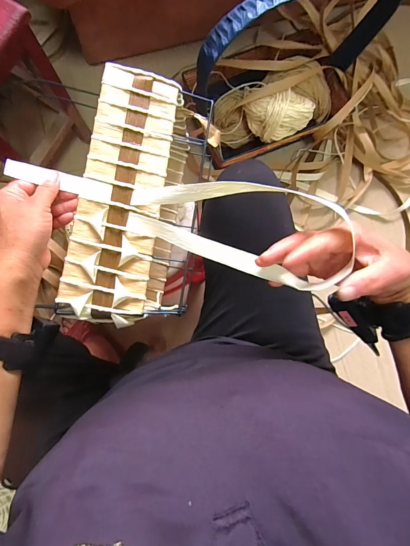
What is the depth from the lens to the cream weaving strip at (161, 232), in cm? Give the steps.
Edge pixels: (6, 159), (355, 258)
True size parallel to the image plane ≈ 41.1 cm
Apparent size = sqrt((355 - 6)^2 + (258 - 159)^2) = 363 px
Focal length ≈ 310 px
Depth = focal length * true size / apparent size = 310 * 41.1 / 363 = 35.1 cm
